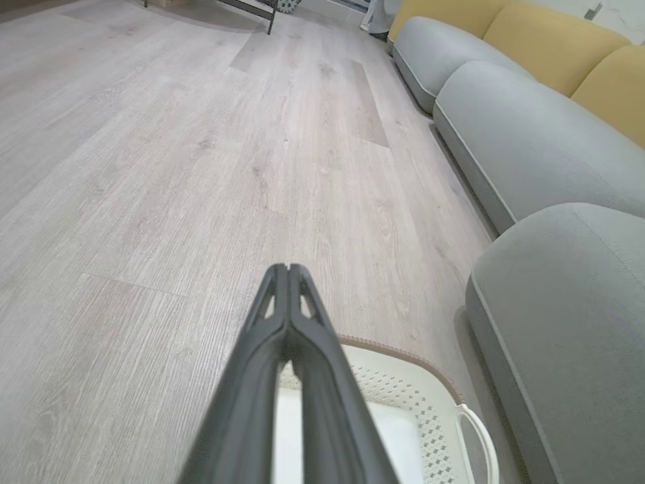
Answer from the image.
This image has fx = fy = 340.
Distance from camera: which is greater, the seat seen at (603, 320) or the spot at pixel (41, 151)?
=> The spot at pixel (41, 151).
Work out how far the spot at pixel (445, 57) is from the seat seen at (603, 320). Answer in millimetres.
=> 1644 mm.
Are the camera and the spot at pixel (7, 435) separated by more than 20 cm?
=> Yep.
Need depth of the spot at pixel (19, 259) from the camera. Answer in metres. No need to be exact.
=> 0.53 m.
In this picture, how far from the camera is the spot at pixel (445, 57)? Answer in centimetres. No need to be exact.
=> 172 cm.
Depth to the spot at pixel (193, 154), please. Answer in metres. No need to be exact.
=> 0.90 m.
